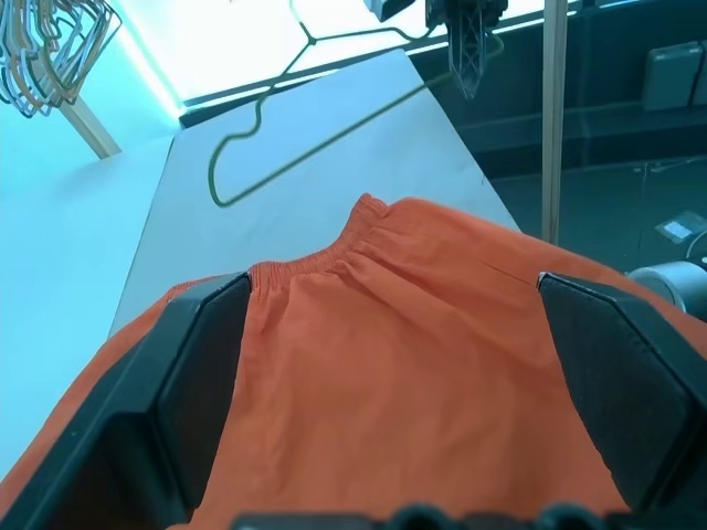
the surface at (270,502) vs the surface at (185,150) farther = the surface at (185,150)
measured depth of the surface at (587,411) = 9 centimetres
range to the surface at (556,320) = 10 centimetres
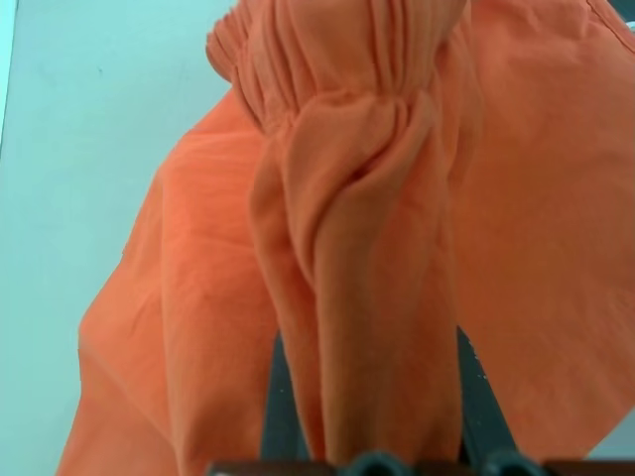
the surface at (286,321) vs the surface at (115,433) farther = the surface at (115,433)
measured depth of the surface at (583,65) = 14 centimetres
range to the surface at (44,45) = 31 centimetres
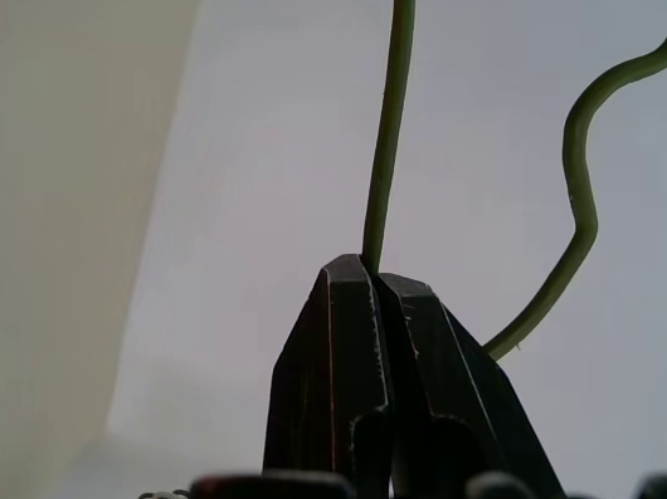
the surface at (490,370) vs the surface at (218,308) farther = the surface at (218,308)
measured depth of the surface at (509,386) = 7 centimetres
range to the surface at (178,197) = 56 centimetres
